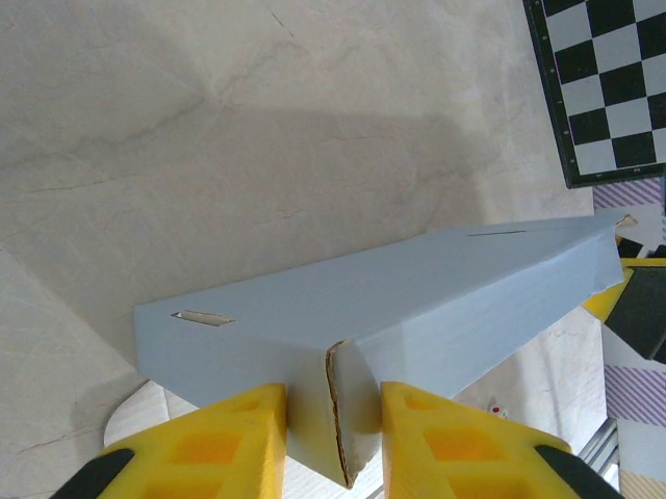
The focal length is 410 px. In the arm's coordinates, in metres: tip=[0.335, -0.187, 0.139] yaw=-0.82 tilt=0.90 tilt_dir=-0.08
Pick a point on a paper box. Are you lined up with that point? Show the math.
Paper box: pixel (415, 303)
Where the gripper would land if lowered straight down: (330, 405)
Error right in the picture ≈ 0.033 m
Error up in the picture ≈ 0.022 m
Picture right, in the arm's axes = (cos(yaw), sin(yaw)) = (cos(-0.82), sin(-0.82)) = (0.682, -0.731)
Picture up, in the arm's axes = (-sin(yaw), cos(yaw)) = (0.731, 0.682)
Move = error right · picture right + error up · picture up = 0.033 · (0.682, -0.731) + 0.022 · (0.731, 0.682) = (0.039, -0.009) m
Target = tip + move = (0.335, -0.187) + (0.039, -0.009) = (0.374, -0.196) m
Distance to move = √(0.039² + (-0.009)²) = 0.040 m
Lined up (within 0.02 m)? 0.040 ≥ 0.02, so no
